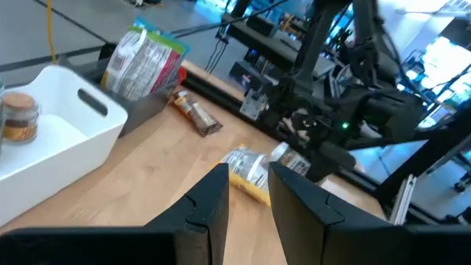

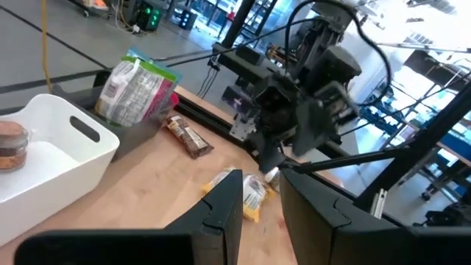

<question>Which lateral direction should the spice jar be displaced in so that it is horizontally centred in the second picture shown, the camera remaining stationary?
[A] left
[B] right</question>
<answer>B</answer>
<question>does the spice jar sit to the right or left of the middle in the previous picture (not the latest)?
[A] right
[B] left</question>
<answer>B</answer>
